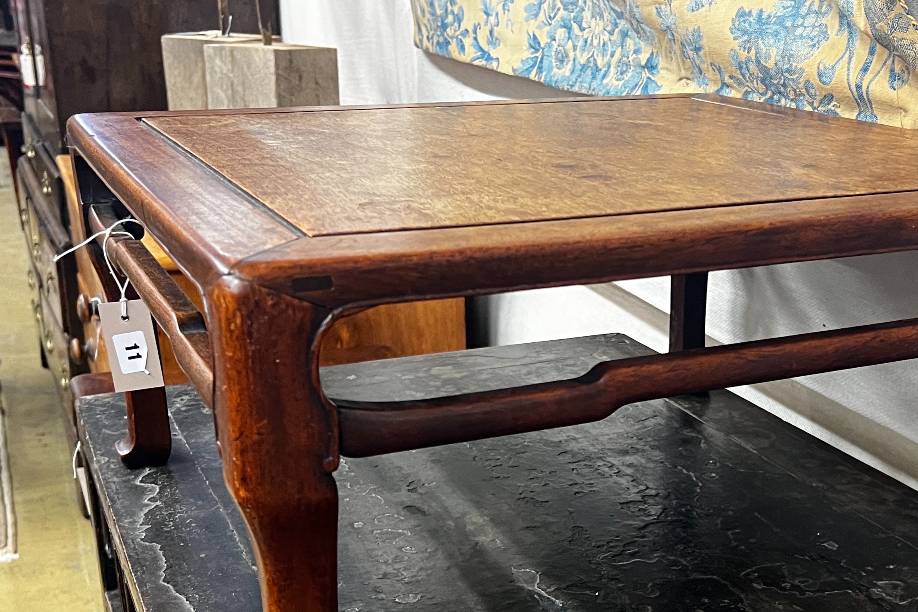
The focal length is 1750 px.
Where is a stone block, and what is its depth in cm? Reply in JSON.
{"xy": [270, 75], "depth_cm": 162.5}
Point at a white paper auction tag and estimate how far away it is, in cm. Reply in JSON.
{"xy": [130, 345], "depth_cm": 102.8}
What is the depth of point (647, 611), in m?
0.98
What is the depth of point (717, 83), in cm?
126.3
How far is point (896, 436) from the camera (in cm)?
119.2
